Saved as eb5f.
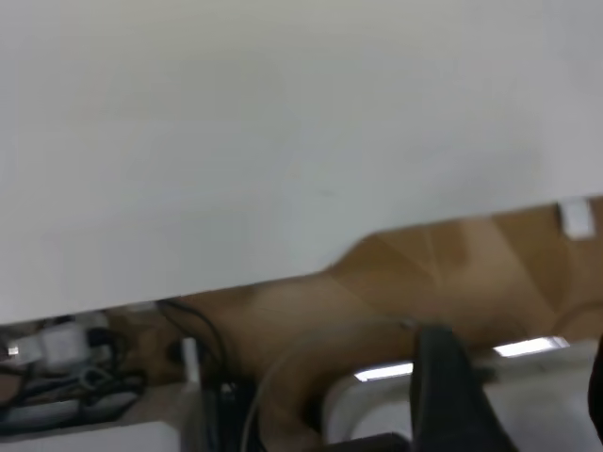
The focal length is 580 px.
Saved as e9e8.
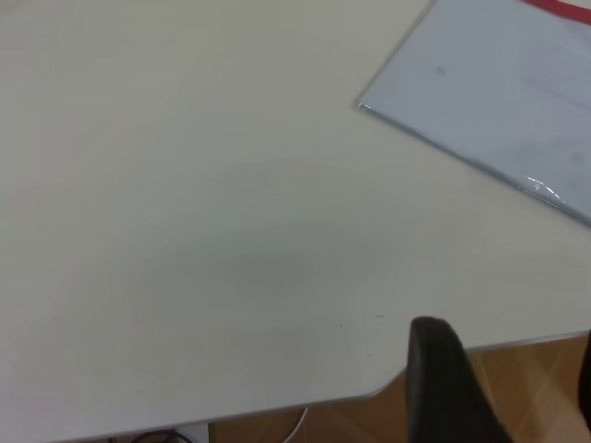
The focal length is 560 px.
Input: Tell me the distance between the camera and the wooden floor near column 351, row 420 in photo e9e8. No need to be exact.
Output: Around 48 in.
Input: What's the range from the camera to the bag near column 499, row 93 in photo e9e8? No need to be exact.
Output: About 22 in.
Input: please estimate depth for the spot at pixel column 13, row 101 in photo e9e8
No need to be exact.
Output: It's roughly 22 in from the lens.
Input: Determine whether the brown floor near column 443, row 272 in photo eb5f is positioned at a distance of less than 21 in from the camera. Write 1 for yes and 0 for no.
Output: 0
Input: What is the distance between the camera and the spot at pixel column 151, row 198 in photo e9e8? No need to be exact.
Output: The spot at pixel column 151, row 198 in photo e9e8 sits about 20 in away.
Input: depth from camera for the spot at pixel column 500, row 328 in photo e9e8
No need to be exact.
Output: 19 in.
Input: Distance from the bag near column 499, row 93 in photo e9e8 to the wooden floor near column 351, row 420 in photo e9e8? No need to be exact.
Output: Straight line: 33 in.
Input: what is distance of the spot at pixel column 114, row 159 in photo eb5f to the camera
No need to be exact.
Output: 17 in or so.
